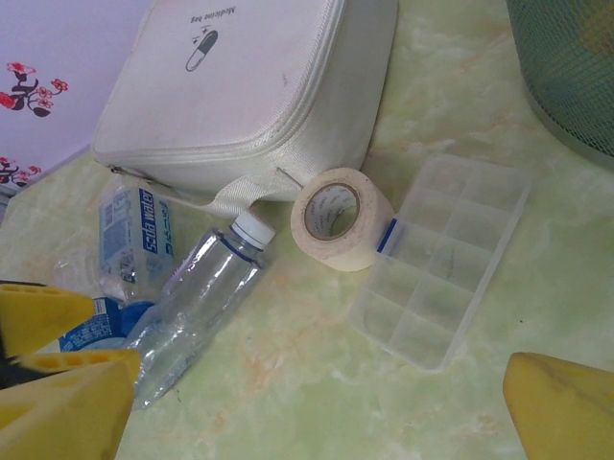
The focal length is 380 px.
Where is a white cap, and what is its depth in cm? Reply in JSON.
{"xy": [247, 225], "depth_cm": 28.4}
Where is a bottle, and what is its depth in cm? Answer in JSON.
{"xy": [216, 277], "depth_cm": 27.5}
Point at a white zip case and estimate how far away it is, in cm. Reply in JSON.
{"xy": [242, 98], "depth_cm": 25.3}
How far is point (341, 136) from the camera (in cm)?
26.7
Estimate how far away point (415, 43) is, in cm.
31.1
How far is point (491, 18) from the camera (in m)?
0.282
